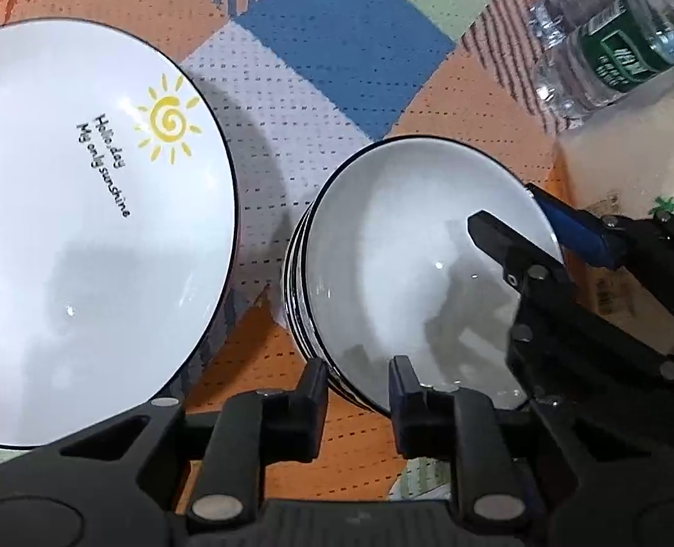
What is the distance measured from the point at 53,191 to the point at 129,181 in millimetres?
40

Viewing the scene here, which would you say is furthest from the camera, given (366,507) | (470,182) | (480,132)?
(480,132)

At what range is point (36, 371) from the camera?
0.635ft

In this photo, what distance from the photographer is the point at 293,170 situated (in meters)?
0.272

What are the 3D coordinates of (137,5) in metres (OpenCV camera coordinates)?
(-0.129, -0.169, 0.252)

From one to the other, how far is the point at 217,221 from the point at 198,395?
0.299 feet

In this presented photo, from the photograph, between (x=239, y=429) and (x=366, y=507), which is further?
(x=239, y=429)

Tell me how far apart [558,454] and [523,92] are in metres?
0.346

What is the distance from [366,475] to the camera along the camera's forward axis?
253mm

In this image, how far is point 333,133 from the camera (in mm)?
284

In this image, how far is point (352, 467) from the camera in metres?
0.252

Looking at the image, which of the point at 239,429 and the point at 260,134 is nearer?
the point at 239,429

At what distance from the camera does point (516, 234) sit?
189 millimetres

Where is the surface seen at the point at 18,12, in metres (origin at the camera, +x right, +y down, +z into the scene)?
(-0.206, -0.164, 0.223)

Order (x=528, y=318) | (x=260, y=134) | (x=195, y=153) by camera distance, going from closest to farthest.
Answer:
(x=528, y=318)
(x=195, y=153)
(x=260, y=134)

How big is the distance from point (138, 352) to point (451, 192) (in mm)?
154

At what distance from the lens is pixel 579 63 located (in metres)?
0.300

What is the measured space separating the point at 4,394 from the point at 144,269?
91mm

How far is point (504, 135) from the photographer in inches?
13.07

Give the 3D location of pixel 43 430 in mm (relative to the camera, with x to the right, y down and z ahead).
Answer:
(-123, 66, 166)

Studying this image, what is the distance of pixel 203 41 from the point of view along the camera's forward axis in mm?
264

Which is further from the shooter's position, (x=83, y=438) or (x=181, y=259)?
(x=181, y=259)

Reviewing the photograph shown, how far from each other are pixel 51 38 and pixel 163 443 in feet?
0.710
